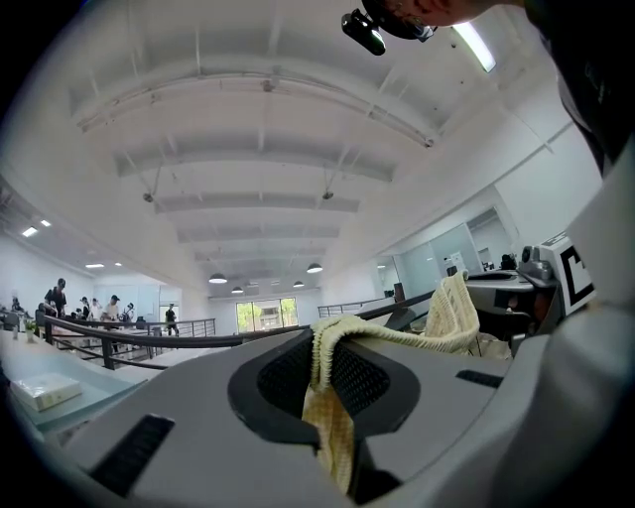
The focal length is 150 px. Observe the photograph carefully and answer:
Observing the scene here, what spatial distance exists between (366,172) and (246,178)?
257.2 centimetres

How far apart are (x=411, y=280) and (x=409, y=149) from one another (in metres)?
4.195

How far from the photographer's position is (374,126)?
2.001 meters

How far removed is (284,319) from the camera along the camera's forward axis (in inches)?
299.70

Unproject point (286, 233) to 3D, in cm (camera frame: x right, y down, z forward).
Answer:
(-106.4, -75.9, 503.0)

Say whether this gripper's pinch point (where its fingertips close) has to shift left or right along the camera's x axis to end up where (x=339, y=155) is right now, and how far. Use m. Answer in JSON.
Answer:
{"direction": "right", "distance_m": 0.430}

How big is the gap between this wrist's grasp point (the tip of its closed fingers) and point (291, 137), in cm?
288.6

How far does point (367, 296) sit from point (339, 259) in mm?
1771

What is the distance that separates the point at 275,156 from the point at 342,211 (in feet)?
8.134

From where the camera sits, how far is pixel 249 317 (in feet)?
23.878

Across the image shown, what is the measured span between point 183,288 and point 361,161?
6.946 metres

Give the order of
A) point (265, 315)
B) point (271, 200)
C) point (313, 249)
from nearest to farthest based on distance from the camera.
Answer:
point (271, 200) < point (313, 249) < point (265, 315)

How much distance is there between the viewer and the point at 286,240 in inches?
208.92

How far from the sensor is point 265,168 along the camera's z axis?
264.7 centimetres

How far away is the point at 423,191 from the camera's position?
252.6 centimetres

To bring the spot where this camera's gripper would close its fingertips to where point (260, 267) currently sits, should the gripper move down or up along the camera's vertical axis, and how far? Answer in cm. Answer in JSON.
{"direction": "down", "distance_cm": 47.4}

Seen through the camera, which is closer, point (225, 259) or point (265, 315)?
point (225, 259)

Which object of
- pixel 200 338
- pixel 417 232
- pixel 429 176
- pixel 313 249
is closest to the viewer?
pixel 200 338

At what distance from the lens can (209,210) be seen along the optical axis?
133.01 inches

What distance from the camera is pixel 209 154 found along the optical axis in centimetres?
194.3

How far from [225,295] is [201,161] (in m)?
6.704

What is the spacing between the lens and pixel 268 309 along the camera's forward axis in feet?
25.153

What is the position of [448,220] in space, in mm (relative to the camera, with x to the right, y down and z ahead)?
(3301, -882, 3002)

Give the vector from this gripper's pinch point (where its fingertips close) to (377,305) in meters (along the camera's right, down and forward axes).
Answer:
(1.330, 1.046, 3.006)

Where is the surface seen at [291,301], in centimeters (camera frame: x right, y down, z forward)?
(-142.8, 248.6, 793.5)

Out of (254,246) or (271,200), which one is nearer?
(271,200)

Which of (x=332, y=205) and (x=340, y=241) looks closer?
(x=332, y=205)
